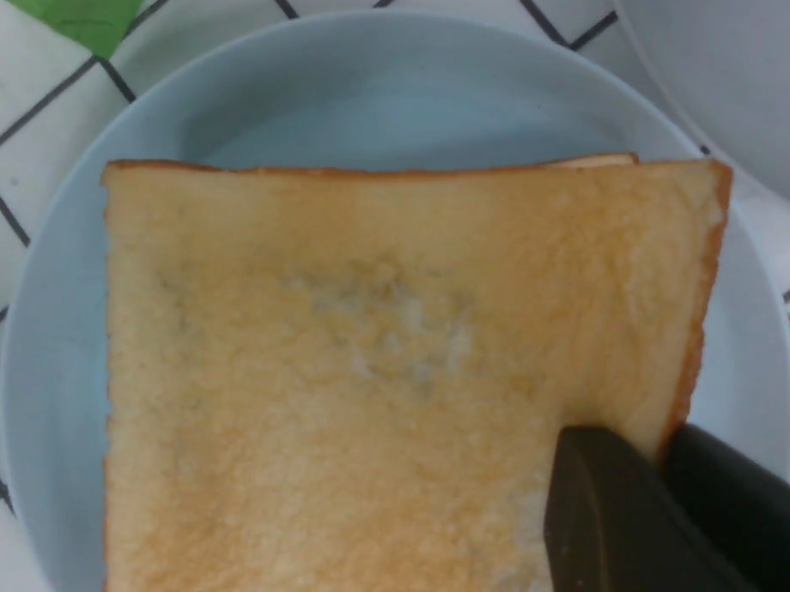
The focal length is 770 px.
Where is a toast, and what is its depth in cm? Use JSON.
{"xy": [374, 323], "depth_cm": 12.7}
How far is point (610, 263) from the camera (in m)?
0.12
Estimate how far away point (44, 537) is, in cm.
20.0
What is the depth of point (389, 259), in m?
0.13
